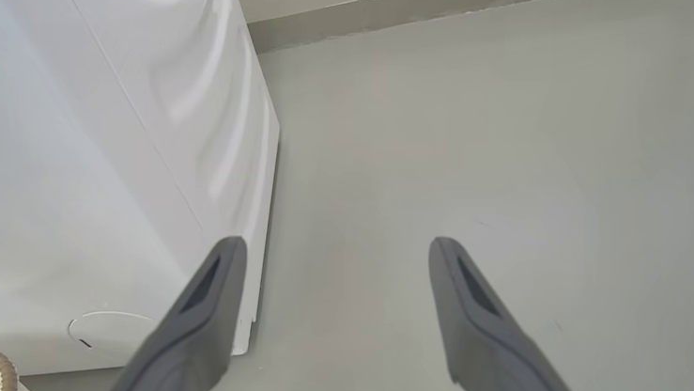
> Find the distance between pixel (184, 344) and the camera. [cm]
around 6.6 centimetres
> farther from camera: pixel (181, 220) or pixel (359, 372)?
pixel (359, 372)
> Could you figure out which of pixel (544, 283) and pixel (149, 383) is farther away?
pixel (544, 283)
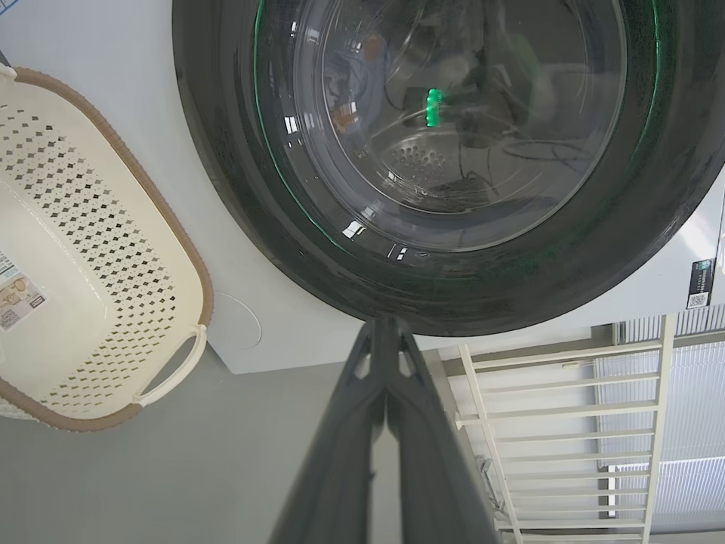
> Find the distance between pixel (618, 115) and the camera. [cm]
around 28.5 centimetres
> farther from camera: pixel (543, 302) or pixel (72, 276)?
pixel (72, 276)
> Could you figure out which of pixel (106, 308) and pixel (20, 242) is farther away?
pixel (106, 308)
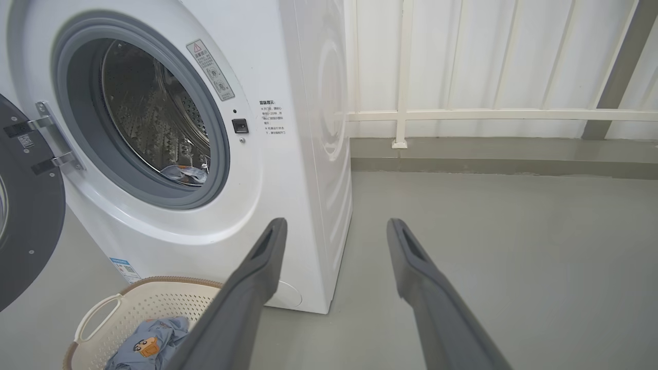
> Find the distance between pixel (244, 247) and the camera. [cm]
around 48.2 centimetres
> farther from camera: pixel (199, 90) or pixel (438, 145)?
pixel (438, 145)
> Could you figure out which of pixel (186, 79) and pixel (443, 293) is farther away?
pixel (186, 79)
